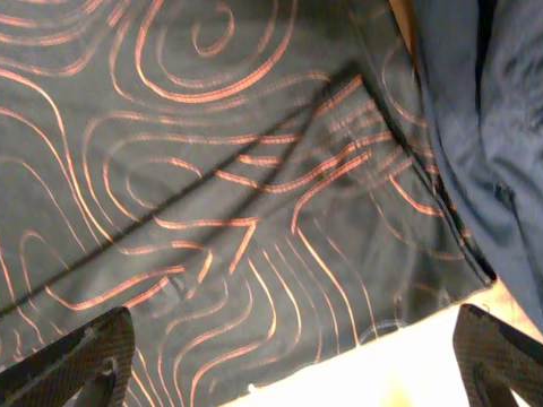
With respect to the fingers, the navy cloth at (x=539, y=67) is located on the right.
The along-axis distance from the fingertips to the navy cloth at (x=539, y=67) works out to 99mm.
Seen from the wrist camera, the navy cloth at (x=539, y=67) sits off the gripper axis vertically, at 59mm up.
